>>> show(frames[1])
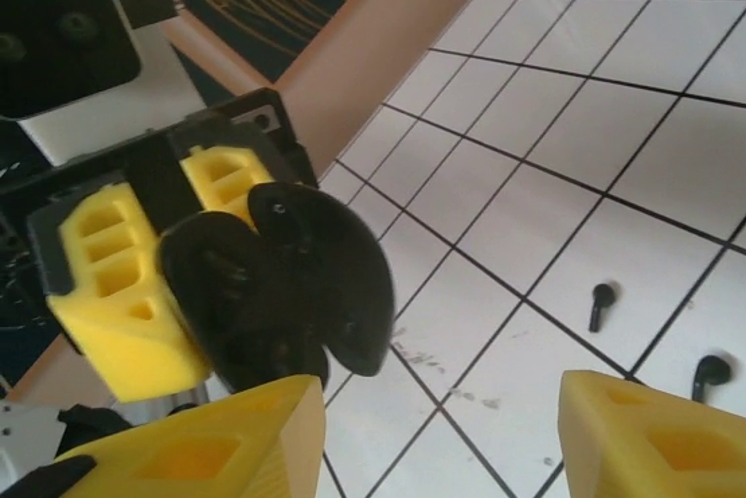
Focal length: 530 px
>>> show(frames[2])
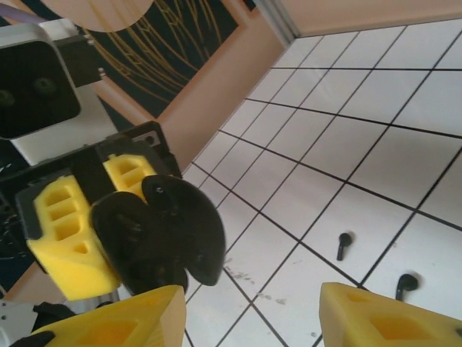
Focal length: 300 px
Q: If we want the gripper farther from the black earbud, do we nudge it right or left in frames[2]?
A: left
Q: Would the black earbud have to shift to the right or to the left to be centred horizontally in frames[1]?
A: left
